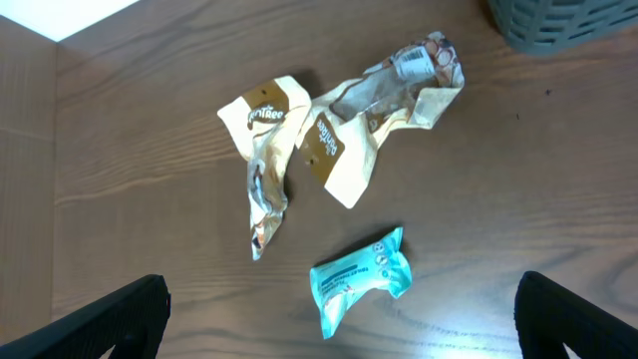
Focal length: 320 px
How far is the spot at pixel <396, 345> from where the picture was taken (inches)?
14.2 inches
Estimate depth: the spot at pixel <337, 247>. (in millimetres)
400 millimetres
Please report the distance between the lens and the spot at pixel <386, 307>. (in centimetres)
36.9 centimetres
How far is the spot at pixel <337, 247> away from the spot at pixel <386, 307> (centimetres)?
8.8 centimetres
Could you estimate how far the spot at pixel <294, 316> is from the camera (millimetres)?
407 millimetres
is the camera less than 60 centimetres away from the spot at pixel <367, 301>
Yes
